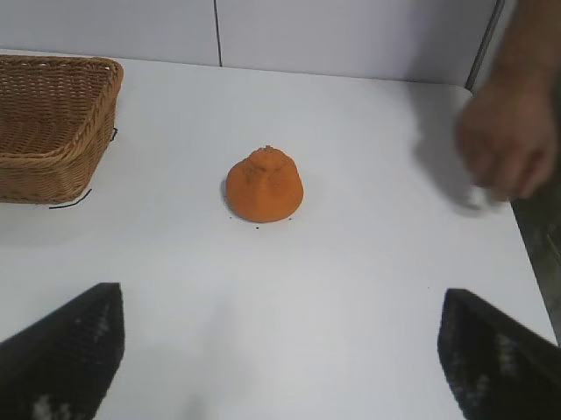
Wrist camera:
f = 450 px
Query: Tell which is farther away: the spot at (443, 175) or the spot at (178, 387).
Result: The farther one is the spot at (443, 175).
Query: More than 92 centimetres between the camera and the spot at (153, 136)? True or false?
Result: false
Query: Given the spot at (179, 367) and the spot at (489, 218), return the one farther from the camera.
Result: It would be the spot at (489, 218).
Query: In this picture, how far from the camera is the spot at (348, 261)? Measure in centimeters.
Result: Roughly 43.4 centimetres.
Query: Quick one: depth of the spot at (486, 147)? Measure in centimeters.
Result: The spot at (486, 147) sits about 44.3 centimetres away.
